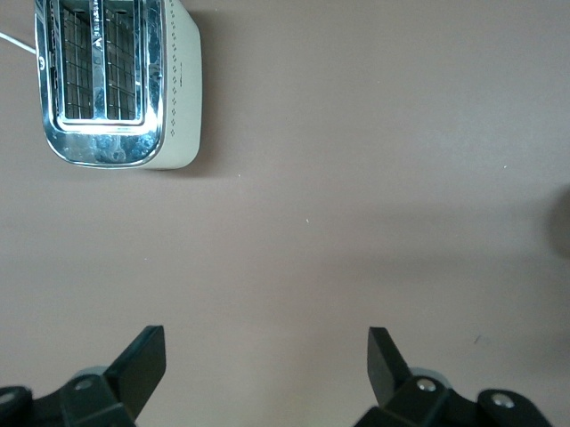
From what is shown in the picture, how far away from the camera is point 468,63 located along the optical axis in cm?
55.3

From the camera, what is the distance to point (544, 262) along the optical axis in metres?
0.591

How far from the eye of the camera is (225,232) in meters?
0.604

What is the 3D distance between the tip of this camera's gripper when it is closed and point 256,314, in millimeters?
473

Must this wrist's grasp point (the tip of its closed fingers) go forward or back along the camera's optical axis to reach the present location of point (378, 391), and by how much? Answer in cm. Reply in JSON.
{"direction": "back", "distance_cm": 3.1}

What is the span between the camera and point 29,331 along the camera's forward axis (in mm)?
641

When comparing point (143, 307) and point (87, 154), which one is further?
point (143, 307)

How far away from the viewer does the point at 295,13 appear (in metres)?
0.552

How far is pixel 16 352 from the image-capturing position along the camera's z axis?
64.7cm

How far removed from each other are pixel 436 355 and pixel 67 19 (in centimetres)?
75.4

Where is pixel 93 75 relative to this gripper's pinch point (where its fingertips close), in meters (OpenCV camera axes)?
(-0.223, -0.233, 0.247)

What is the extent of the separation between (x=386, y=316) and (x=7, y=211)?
2.309 feet

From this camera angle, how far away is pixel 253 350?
0.631 metres

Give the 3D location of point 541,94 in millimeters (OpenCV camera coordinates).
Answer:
(411, -199, 555)

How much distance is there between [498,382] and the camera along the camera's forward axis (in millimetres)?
622

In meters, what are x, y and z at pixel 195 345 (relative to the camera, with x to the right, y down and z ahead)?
(-0.170, 0.237, 0.634)

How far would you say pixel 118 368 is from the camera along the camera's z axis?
117 millimetres

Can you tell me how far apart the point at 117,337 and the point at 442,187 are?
64.2 cm

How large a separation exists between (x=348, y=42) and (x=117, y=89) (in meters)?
0.358

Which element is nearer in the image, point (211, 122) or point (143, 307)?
point (211, 122)

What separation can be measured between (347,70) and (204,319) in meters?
0.498

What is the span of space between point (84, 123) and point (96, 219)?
0.244 m

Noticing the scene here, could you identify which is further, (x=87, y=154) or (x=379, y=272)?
(x=379, y=272)

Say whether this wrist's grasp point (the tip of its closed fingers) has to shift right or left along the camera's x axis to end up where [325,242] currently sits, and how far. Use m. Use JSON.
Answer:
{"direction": "right", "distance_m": 0.076}

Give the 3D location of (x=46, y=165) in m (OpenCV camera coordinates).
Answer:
(-0.422, -0.092, 0.599)
